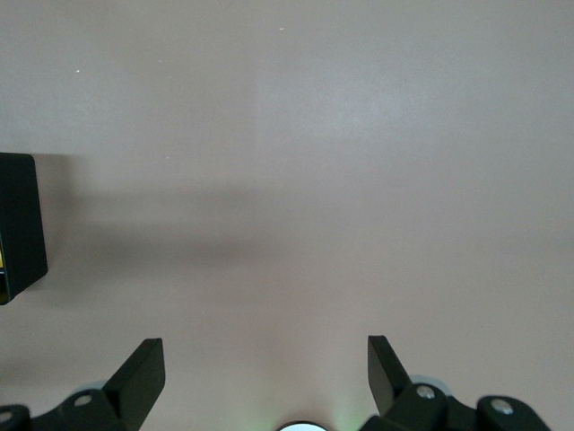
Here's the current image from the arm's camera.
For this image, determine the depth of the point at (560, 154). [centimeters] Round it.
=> 59 cm.
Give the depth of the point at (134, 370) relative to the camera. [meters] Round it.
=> About 0.12 m from the camera.
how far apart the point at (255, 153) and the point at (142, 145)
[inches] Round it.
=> Straight line: 8 in.
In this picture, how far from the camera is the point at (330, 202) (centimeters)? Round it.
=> The depth is 61 cm.
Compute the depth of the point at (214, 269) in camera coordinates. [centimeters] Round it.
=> Roughly 64 cm.
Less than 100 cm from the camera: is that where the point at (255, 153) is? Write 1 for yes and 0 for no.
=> 1
